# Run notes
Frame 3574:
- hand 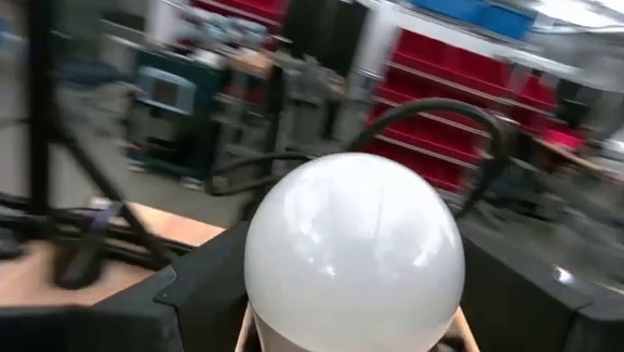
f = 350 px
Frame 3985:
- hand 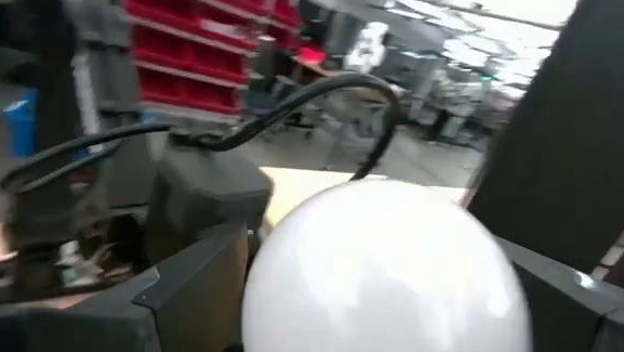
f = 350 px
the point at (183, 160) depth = 0.19 metres
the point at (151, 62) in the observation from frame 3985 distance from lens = 2.97 metres
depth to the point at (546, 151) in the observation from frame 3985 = 1.09 metres
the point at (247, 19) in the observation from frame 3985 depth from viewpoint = 3.27 metres
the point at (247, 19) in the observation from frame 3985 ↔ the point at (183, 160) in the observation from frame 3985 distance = 3.45 metres
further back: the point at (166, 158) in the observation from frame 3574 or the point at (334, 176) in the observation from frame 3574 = The point at (166, 158) in the observation from frame 3574
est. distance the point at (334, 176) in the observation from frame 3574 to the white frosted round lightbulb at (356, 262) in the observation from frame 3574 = 0.02 metres
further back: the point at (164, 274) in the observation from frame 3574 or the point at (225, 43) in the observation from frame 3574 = The point at (225, 43) in the observation from frame 3574
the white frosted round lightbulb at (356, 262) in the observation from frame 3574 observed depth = 0.08 metres
